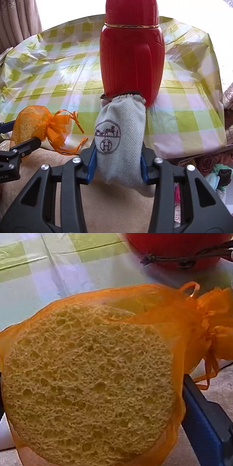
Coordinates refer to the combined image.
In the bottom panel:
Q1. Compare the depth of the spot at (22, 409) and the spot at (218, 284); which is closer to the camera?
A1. the spot at (22, 409)

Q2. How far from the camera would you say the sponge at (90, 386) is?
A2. approximately 10.1 centimetres

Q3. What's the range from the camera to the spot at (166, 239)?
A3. approximately 22.4 centimetres

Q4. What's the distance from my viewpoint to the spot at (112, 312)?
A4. approximately 11.0 centimetres

